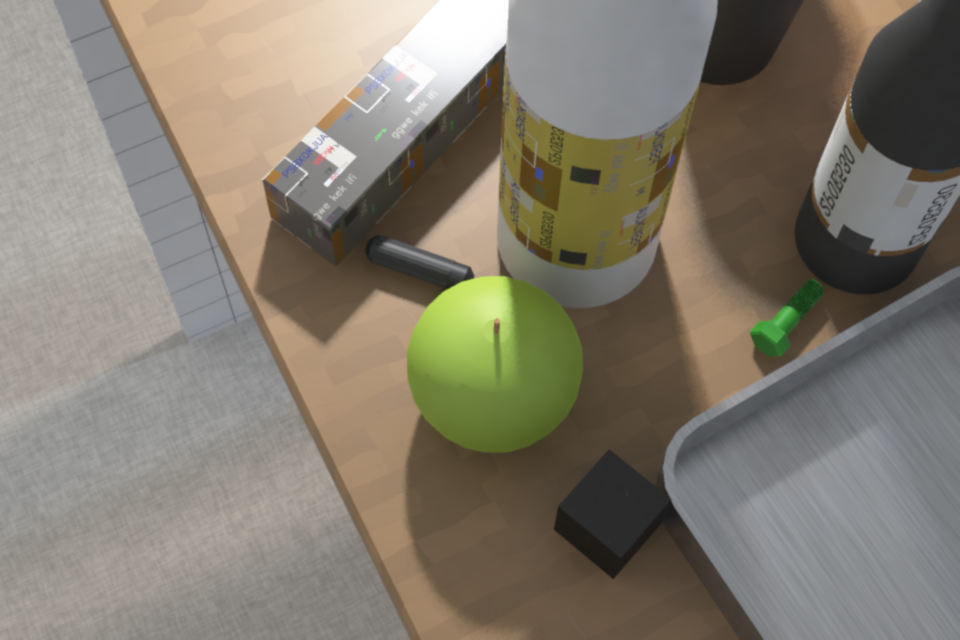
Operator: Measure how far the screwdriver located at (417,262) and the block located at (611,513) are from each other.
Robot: 6 inches
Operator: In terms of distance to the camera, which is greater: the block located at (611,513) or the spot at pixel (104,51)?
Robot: the spot at pixel (104,51)
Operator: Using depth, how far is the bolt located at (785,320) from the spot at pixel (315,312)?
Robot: 8 inches
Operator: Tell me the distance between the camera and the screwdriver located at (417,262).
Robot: 28 inches
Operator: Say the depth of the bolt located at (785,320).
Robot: 28 inches
